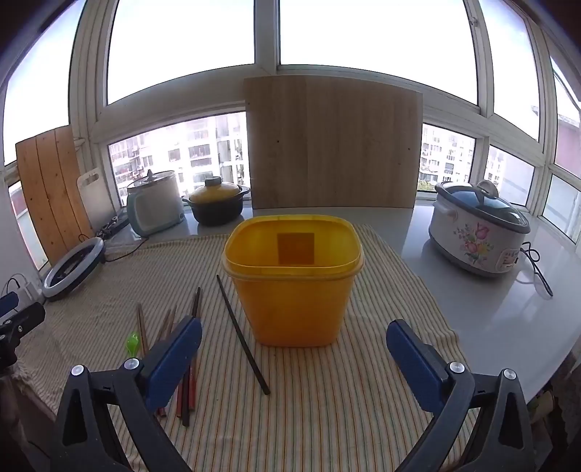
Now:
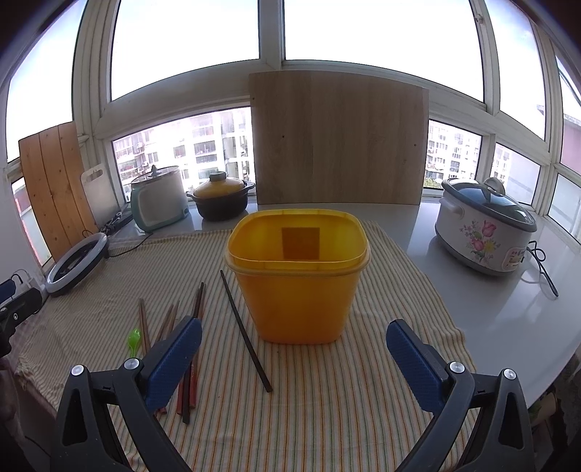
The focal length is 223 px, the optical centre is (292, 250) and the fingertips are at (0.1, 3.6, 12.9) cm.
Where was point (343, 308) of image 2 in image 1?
[338, 312]
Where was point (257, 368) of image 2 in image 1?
[255, 371]
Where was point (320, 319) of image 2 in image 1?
[315, 322]
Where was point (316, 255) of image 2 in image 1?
[311, 260]
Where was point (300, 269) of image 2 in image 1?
[296, 274]
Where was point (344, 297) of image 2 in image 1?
[339, 301]
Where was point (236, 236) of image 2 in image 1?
[233, 242]
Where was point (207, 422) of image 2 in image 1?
[207, 424]
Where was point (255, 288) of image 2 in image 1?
[251, 293]
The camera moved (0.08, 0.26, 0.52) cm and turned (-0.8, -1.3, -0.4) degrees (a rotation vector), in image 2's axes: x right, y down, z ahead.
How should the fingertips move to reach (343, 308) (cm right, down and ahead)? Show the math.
Same point in image 1: (338, 312)
Lens distortion: small
With the camera's turn undone = (338, 312) rotated by (0.8, 1.3, 0.4) degrees = (343, 309)
Parallax in y = 309 - 308 = 1 px, too small to triangulate
Depth by eye ≈ 22.9 cm
Right of the camera ≈ 5.5 cm
Down from the camera ≈ 6.2 cm
From the fingertips = (right, down, depth) - fingertips = (5.5, 6.2, 22.9) - (0.1, 3.6, 12.9) = (5.4, 2.6, 10.0) cm
Would the fingertips close on that exact spot? no
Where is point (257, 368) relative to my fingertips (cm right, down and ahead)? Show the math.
Same point in image 1: (255, 371)
Lens distortion: too large to triangulate
Depth by eye ≈ 24.3 cm
Right of the camera ≈ -4.2 cm
Down from the camera ≈ 14.3 cm
From the fingertips = (right, down, depth) - fingertips = (-4.2, 14.3, 24.3) - (0.1, 3.6, 12.9) = (-4.3, 10.7, 11.4) cm
Would the fingertips close on that exact spot? no
